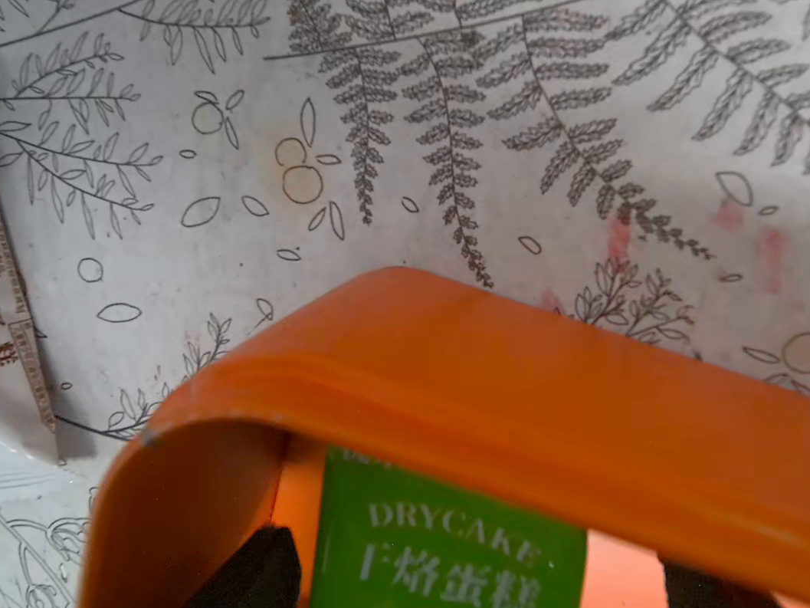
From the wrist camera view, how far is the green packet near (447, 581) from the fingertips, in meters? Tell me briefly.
The green packet near (447, 581) sits 0.017 m from the gripper's fingertips.
